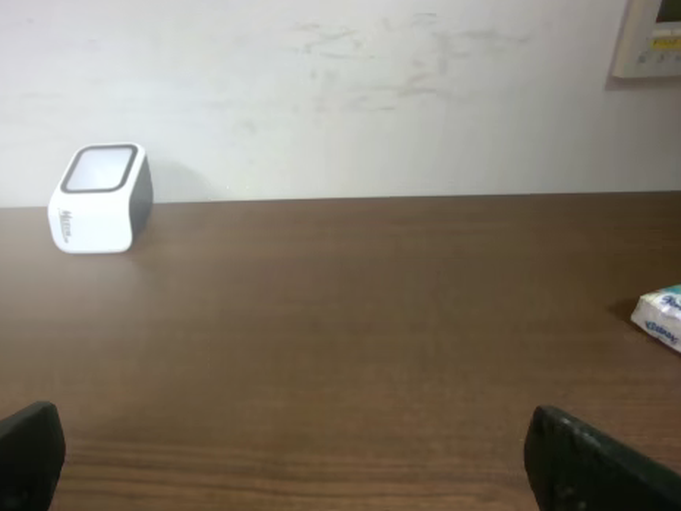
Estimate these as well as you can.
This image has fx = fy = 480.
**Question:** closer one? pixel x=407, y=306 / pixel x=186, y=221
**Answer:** pixel x=407, y=306

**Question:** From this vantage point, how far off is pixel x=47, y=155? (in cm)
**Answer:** 58.6 centimeters

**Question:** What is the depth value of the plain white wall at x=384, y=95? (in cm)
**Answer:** 57.8 centimeters

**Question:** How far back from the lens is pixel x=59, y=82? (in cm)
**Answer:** 54.4 centimeters

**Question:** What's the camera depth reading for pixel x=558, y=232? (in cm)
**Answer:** 55.6 centimeters

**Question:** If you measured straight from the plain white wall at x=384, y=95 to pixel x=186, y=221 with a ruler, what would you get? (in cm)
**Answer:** 28.6 centimeters

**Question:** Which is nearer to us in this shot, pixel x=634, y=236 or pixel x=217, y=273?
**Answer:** pixel x=217, y=273

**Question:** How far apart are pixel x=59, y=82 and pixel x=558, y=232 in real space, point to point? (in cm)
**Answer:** 61.3 centimeters

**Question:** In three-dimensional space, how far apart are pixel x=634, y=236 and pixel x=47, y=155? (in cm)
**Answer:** 71.2 centimeters

